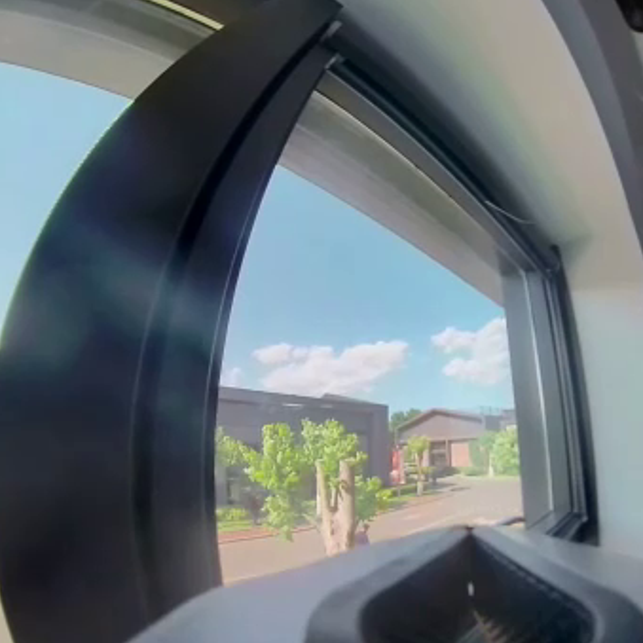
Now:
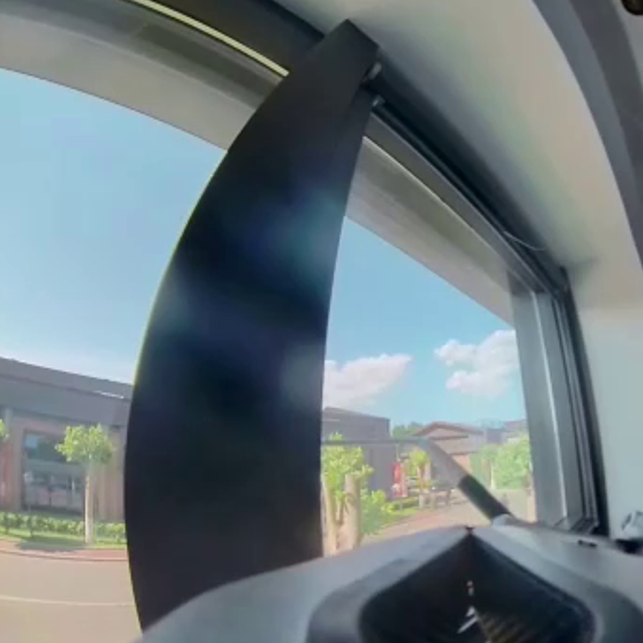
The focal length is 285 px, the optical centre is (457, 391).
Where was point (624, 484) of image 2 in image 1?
[617, 476]
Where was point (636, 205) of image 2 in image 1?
[636, 184]
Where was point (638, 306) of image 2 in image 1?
[636, 290]
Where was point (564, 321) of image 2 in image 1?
[555, 302]
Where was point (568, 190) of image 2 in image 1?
[560, 162]
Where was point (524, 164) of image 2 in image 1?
[512, 133]
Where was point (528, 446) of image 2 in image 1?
[517, 433]
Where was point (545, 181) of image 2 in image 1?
[535, 152]
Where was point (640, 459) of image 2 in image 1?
[633, 452]
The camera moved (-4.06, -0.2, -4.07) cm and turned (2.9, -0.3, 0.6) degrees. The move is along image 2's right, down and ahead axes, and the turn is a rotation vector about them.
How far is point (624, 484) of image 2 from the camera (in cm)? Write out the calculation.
In image 1: (617, 476)
Lens distortion: too large to triangulate
Depth by eye ~ 72.6 cm
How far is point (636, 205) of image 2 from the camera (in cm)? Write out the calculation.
In image 1: (636, 184)
Lens distortion: too large to triangulate
Depth by eye ~ 82.9 cm
